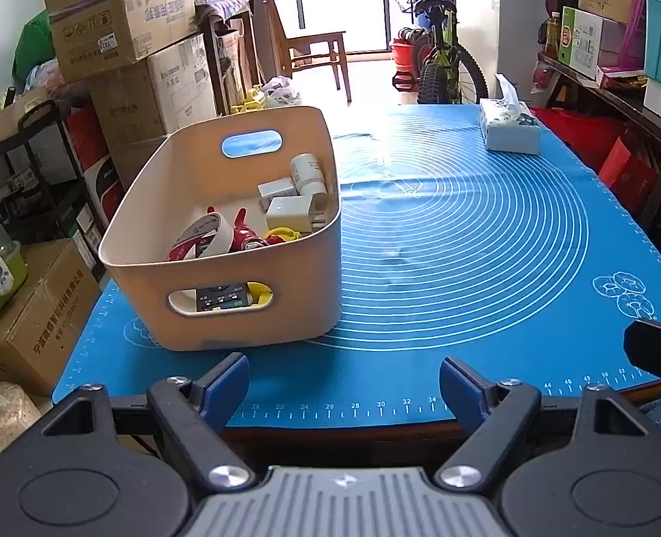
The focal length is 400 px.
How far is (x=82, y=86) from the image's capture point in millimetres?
975

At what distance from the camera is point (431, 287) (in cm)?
37.3

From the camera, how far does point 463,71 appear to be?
59.77 inches

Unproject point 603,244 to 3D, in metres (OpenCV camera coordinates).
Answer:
(0.323, -0.028, 0.389)

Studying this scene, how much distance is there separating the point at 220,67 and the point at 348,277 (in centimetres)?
133.5

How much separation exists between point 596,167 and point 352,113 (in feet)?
2.748

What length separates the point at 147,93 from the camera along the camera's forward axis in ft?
3.187

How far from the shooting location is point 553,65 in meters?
1.117

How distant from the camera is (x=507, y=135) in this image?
557 mm

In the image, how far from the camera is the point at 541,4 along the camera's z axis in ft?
3.845

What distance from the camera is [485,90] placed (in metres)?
1.500

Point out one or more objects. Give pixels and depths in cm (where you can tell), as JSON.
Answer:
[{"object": "bench", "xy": [478, 249], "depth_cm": 40.9}, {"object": "bottle", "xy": [306, 170], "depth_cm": 47.3}, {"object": "remote", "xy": [221, 295]}]

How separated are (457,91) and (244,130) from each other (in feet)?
2.744

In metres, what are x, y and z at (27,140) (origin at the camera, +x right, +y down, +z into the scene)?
(-0.806, -0.337, 0.778)

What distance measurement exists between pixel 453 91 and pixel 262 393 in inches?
41.26

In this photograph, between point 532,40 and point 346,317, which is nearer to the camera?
point 346,317

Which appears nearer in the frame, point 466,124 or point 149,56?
point 466,124

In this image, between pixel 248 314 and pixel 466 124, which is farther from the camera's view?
pixel 466 124
